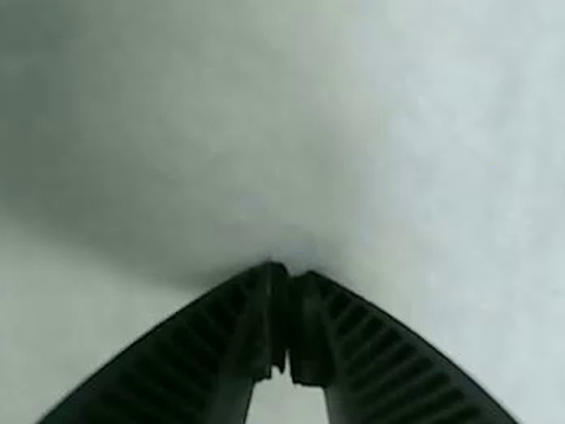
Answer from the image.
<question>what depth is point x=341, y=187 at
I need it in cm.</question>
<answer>13.8 cm</answer>
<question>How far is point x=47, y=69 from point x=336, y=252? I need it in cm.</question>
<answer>6.4 cm</answer>
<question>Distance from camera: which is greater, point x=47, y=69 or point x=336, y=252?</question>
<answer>Point x=336, y=252</answer>
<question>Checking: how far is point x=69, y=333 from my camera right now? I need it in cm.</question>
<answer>15.0 cm</answer>
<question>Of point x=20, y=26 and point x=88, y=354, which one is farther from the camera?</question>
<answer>Point x=88, y=354</answer>
